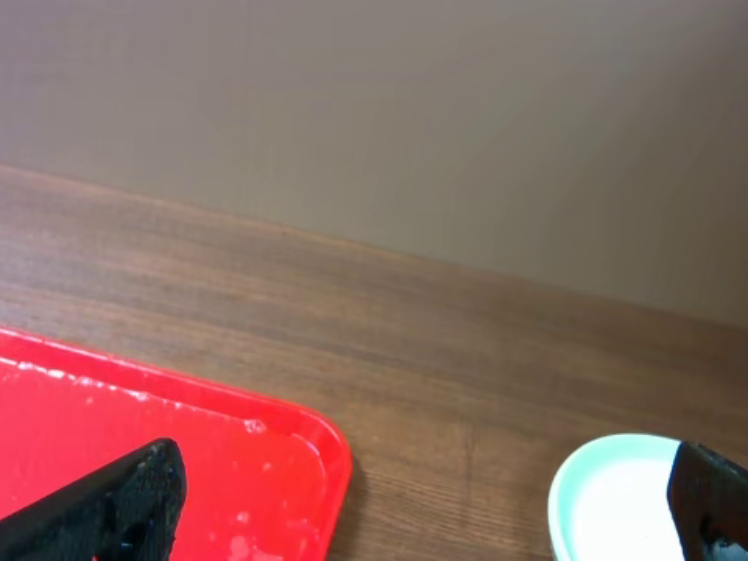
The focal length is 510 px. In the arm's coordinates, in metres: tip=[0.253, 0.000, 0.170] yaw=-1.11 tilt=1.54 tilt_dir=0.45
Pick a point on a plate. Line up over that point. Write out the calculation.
Plate: pixel (617, 499)
Spot straight below the gripper: below the image
Gap right in the image ≈ 0.173 m
Gap up in the image ≈ 0.169 m
Image right, in the arm's axes = (cos(yaw), sin(yaw)) = (cos(-1.11), sin(-1.11)) = (0.445, -0.896)
Image up, in the arm's axes = (-sin(yaw), cos(yaw)) = (0.896, 0.445)
Move = gap right × image right + gap up × image up = 0.173 × (0.445, -0.896) + 0.169 × (0.896, 0.445) = (0.228, -0.080) m
Target = tip + move = (0.253, 0.000) + (0.228, -0.080) = (0.481, -0.080) m
Distance to move = √(0.228² + (-0.080)²) = 0.242 m
Already lined up (within 0.02 m)? 0.242 ≥ 0.02, so no
